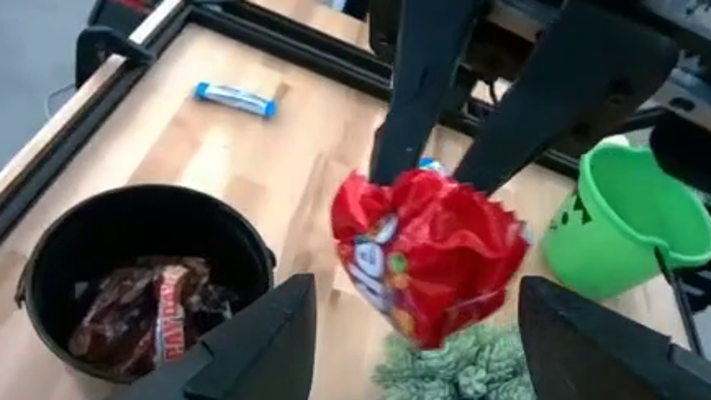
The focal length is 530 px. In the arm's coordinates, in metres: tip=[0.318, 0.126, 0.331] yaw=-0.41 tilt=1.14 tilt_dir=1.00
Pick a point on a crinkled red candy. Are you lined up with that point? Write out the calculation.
Crinkled red candy: at (428, 253)
Going straight down, the gripper lands at: (407, 316)
Error right in the picture ≈ 0.002 m
Error up in the picture ≈ 0.012 m
Picture right, in the arm's axes = (cos(yaw), sin(yaw)) = (cos(-0.41), sin(-0.41)) = (0.917, -0.399)
Picture up, in the arm's axes = (-sin(yaw), cos(yaw)) = (0.399, 0.917)
Move = error right × picture right + error up × picture up = 0.002 × (0.917, -0.399) + 0.012 × (0.399, 0.917) = (0.007, 0.010) m
Target = tip + move = (0.318, 0.126) + (0.007, 0.010) = (0.325, 0.136) m
Length of the move = √(0.007² + 0.010²) = 0.012 m
Lined up (within 0.02 m)? 0.012 < 0.02, so yes
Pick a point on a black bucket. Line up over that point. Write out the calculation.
Black bucket: at (146, 281)
Going straight down, the gripper lands at: (407, 316)
Error right in the picture ≈ -0.092 m
Error up in the picture ≈ 0.161 m
Picture right, in the arm's axes = (cos(yaw), sin(yaw)) = (cos(-0.41), sin(-0.41)) = (0.917, -0.399)
Picture up, in the arm's axes = (-sin(yaw), cos(yaw)) = (0.399, 0.917)
Move = error right × picture right + error up × picture up = -0.092 × (0.917, -0.399) + 0.161 × (0.399, 0.917) = (-0.020, 0.184) m
Target = tip + move = (0.318, 0.126) + (-0.020, 0.184) = (0.298, 0.310) m
Length of the move = √((-0.020)² + 0.184²) = 0.185 m
Lined up before moving (within 0.02 m)? 0.185 ≥ 0.02, so no
